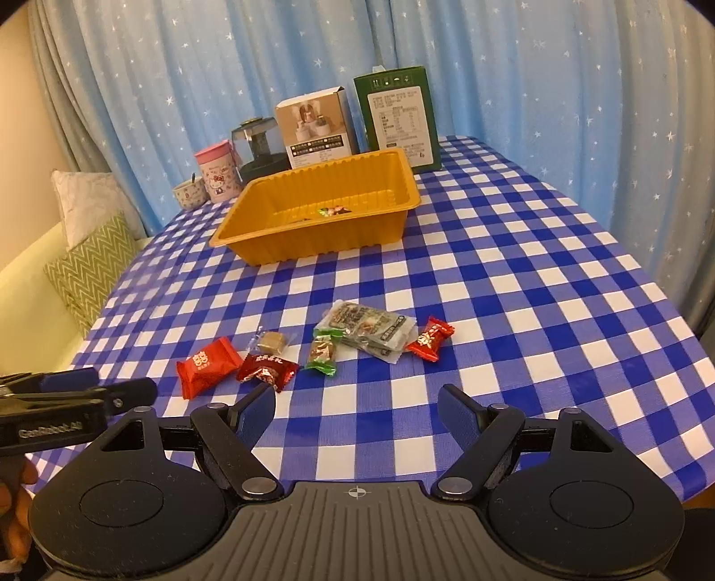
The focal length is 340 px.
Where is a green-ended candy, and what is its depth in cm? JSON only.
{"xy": [323, 353], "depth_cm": 28.3}
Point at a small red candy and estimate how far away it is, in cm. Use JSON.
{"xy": [430, 342], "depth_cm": 26.5}
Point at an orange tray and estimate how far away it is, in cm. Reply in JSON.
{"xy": [313, 237], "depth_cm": 40.6}
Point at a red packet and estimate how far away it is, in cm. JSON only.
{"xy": [207, 365], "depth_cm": 29.0}
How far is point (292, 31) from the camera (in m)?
0.694
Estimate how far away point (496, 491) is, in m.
0.053
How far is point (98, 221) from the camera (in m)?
1.044
